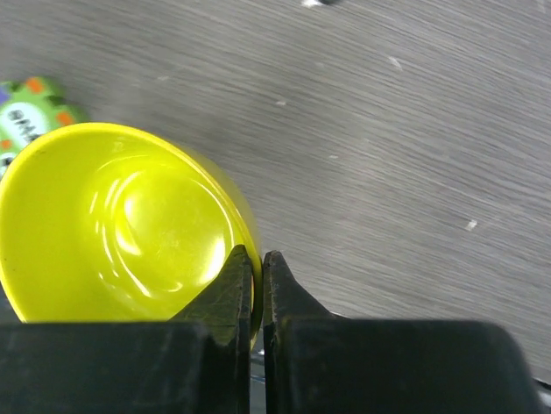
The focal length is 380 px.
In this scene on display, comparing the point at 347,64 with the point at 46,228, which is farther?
the point at 347,64

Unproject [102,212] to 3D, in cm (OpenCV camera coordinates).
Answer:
(-8.1, 0.3, 17.3)

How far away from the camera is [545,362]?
297 mm

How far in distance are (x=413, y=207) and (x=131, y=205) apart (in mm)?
187

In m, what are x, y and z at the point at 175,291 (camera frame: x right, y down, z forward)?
(-0.048, 0.041, 0.180)

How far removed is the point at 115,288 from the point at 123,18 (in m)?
0.165

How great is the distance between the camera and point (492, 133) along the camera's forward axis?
25.7cm

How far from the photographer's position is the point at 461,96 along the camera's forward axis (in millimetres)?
250

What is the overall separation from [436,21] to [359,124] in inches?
3.08

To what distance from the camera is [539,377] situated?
0.985 ft

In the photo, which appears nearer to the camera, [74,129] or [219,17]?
[74,129]

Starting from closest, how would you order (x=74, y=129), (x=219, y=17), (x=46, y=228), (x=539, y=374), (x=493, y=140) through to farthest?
(x=74, y=129) < (x=46, y=228) < (x=219, y=17) < (x=493, y=140) < (x=539, y=374)

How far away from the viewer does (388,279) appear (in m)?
0.277

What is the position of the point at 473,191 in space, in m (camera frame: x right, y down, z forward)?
(0.137, -0.011, 0.265)

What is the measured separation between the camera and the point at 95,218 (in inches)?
6.83

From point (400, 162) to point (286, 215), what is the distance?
8.6cm

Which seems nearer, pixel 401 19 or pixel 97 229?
pixel 97 229

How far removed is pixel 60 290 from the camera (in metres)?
0.165

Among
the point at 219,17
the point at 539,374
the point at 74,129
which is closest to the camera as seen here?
the point at 74,129

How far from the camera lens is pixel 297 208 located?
263mm

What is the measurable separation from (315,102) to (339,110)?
17mm

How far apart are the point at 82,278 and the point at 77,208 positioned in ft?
0.108

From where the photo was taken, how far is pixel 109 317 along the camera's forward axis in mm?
172
